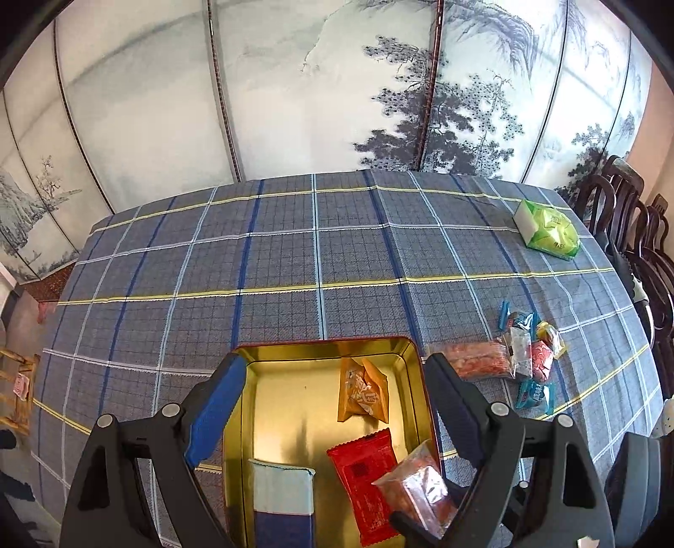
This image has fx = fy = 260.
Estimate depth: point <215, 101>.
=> 45.3 cm.
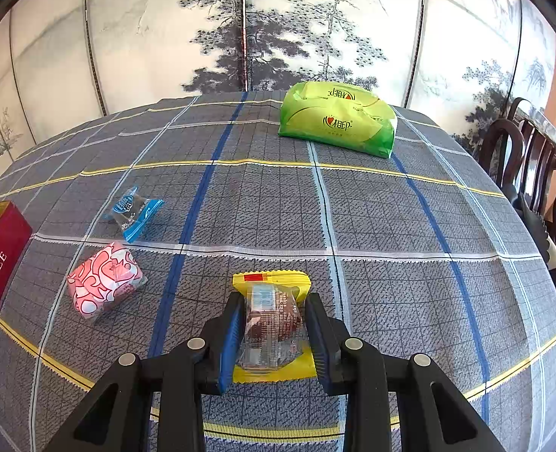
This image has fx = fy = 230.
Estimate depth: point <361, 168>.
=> 22.8 cm.
